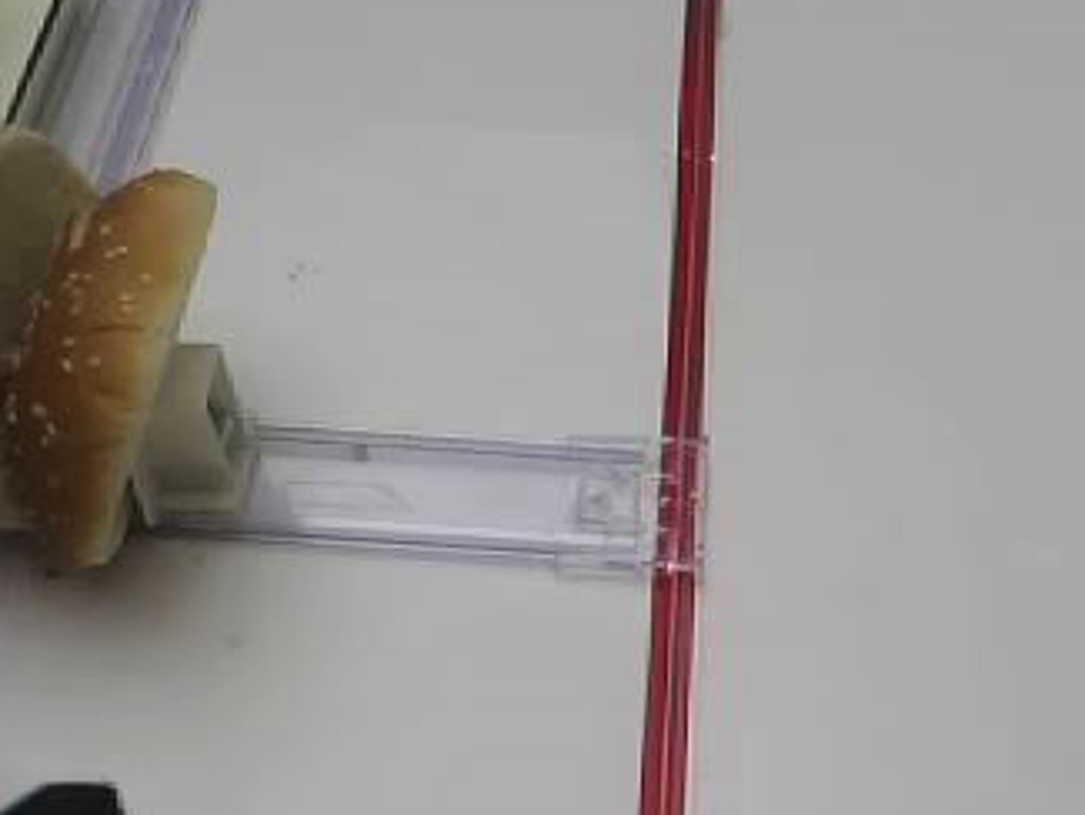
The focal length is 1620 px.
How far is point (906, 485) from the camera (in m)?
0.420
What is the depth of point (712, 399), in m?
0.433
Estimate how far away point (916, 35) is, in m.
0.526
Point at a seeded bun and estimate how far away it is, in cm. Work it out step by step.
Location: (91, 362)
Edges: (41, 540), (146, 174)
Apparent size = √((146 - 41)² + (540 - 174)²) = 381 px
True size ≈ 8.2 cm
Distance = focal length × true size / apparent size = 1620 × 8.2 / 381 = 34.9 cm
